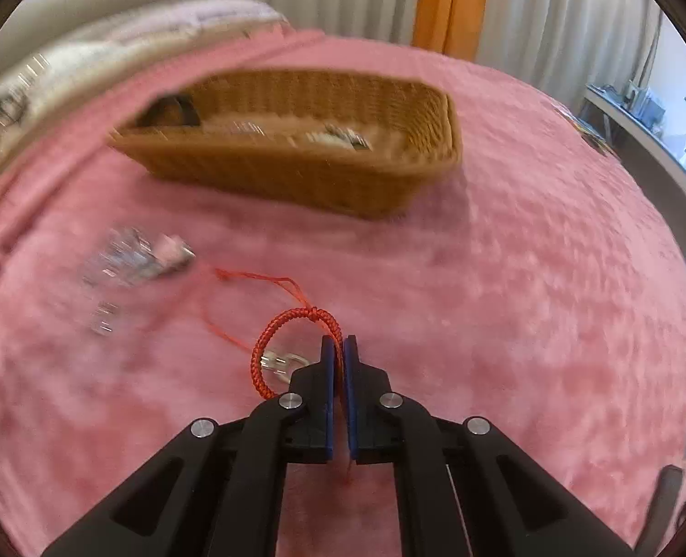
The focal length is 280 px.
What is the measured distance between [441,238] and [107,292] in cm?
22.5

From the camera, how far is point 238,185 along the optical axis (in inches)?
7.37

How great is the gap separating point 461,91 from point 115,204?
601mm

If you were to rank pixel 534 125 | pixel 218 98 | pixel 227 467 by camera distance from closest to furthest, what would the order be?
pixel 227 467 < pixel 218 98 < pixel 534 125

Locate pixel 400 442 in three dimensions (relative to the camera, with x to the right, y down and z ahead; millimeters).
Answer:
(15, 44, 65)

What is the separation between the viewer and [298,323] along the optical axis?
13.6 centimetres

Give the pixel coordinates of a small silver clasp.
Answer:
(280, 360)

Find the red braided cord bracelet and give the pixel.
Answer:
(288, 315)

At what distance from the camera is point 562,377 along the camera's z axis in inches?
4.78

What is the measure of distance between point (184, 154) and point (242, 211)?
5.9cm

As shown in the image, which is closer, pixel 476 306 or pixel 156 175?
pixel 476 306

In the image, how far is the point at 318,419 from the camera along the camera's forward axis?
74mm

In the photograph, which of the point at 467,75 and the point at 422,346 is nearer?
the point at 422,346

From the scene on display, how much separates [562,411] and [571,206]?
23.2cm

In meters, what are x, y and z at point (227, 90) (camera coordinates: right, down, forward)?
(-0.139, -0.228, 0.264)

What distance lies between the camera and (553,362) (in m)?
0.13

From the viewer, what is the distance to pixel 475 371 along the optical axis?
0.12 m

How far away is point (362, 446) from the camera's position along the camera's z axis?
6.5 centimetres

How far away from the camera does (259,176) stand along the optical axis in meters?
0.17
